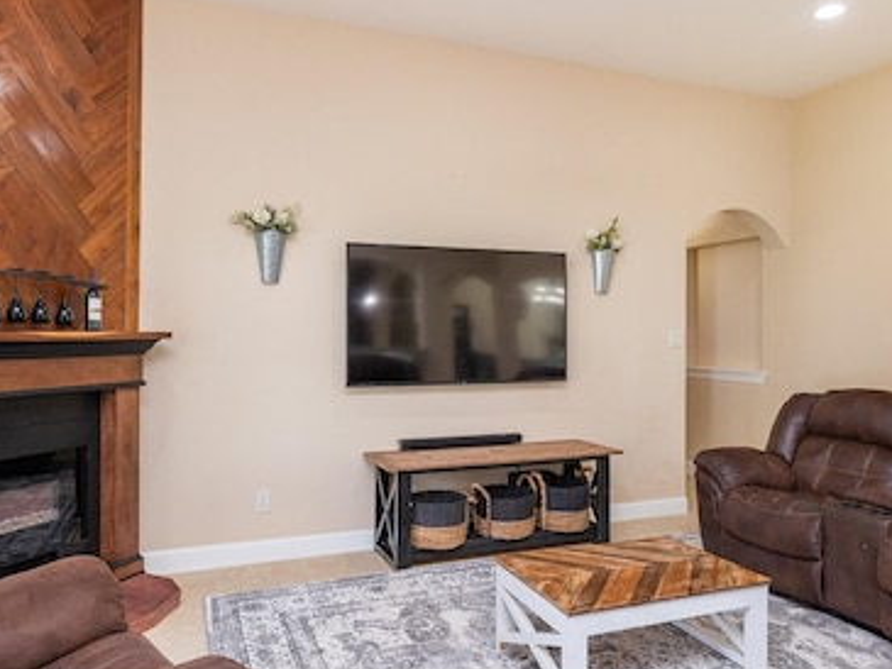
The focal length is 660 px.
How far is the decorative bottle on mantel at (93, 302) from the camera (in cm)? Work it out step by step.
Edge pixels: (94, 279), (93, 331)
Real size ~ 25.5 cm
Size in the image = sqrt((94 - 93)**2 + (331 - 279)**2) = 52 px
Distance from the camera = focal length * real size / size in the image = 660 * 25.5 / 52 = 323.7 cm
